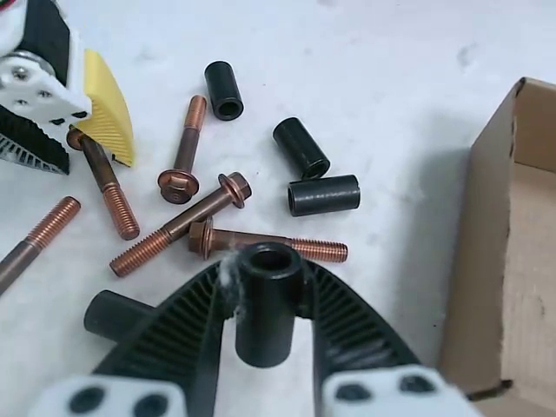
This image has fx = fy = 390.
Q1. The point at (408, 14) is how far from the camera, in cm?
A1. About 30.8 centimetres.

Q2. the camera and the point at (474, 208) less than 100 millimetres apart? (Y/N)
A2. N.

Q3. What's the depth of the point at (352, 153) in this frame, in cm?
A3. About 23.3 centimetres.

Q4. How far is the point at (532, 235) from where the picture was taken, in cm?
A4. About 20.7 centimetres.

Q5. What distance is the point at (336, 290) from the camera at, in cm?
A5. About 11.4 centimetres.

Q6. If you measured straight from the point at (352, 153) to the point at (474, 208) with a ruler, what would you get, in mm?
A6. About 74 millimetres.

